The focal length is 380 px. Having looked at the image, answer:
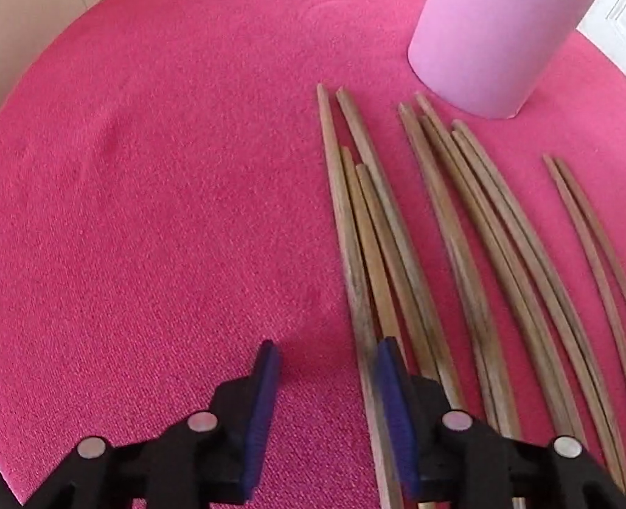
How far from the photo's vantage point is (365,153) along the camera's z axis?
0.518ft

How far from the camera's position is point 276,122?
163mm

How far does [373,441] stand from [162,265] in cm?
9.8

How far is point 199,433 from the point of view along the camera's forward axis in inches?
2.92

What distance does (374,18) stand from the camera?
0.22m

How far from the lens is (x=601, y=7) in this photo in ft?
1.59

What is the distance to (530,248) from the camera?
15.1cm

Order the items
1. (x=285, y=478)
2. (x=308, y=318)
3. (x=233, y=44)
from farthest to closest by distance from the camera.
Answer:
(x=233, y=44), (x=308, y=318), (x=285, y=478)

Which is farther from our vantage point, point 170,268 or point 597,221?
point 597,221

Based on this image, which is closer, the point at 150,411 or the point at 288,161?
the point at 150,411

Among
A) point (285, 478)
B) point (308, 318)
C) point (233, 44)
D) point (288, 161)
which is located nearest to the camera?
point (285, 478)

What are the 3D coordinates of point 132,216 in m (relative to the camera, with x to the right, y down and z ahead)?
(-0.073, -0.016, 0.140)

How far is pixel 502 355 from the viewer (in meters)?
0.13

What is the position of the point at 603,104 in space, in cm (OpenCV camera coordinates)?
(23.6, -12.5, 22.2)

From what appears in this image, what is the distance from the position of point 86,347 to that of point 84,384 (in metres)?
0.01

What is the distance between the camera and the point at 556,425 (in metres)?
0.12

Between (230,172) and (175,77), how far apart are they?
0.08 metres

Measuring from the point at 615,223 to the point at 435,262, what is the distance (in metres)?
0.14

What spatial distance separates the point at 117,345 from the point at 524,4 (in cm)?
22.0

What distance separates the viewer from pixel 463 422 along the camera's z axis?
0.07 meters

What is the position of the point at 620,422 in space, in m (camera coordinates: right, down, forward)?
(0.148, 0.081, 0.123)

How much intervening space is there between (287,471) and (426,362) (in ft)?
0.20

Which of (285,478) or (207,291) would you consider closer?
(285,478)
